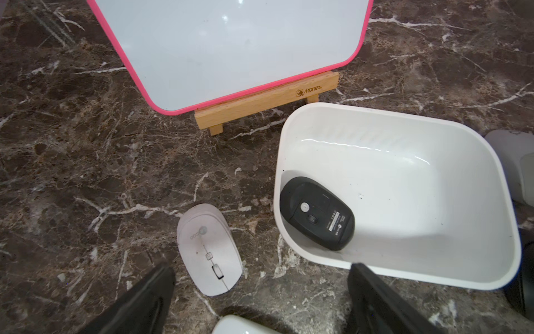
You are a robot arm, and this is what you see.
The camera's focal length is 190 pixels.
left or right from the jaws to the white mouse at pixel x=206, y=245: left
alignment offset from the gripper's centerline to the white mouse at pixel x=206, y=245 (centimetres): left by 6.0; down by 7.8
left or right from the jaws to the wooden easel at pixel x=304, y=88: right
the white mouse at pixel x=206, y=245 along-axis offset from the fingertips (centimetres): 8.5
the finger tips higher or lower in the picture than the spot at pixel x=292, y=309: higher
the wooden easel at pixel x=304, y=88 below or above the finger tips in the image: above
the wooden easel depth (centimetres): 23.7
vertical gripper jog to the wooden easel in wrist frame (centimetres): up by 6.4
